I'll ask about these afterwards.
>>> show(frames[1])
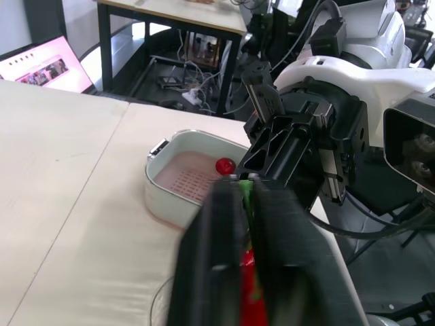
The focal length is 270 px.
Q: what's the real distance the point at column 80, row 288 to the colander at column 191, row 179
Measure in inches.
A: Somewhere around 8.0 inches.
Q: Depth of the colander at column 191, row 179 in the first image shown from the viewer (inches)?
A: Roughly 16.5 inches from the viewpoint.
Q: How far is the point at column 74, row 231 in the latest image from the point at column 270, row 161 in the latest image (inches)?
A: My estimate is 12.4 inches.
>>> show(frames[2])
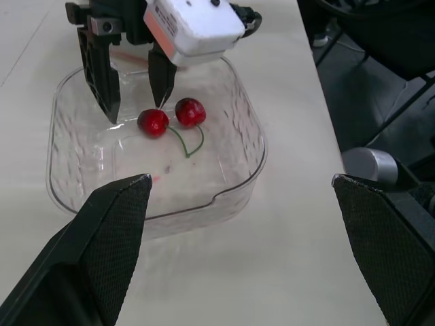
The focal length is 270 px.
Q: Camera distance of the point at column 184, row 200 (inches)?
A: The depth is 9.7 inches.
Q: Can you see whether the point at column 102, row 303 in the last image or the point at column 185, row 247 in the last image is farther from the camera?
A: It's the point at column 185, row 247 in the last image.
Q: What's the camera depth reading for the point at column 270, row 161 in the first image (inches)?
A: About 4.7 inches from the camera.
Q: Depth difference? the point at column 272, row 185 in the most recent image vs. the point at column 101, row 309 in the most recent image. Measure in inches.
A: Around 7.7 inches, I think.
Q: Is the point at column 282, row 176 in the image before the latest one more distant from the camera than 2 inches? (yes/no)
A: Yes.
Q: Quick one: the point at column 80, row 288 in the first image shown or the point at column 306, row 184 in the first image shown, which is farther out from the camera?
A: The point at column 80, row 288 in the first image shown is further away.
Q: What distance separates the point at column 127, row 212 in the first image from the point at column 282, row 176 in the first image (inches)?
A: Estimated: 12.3 inches.
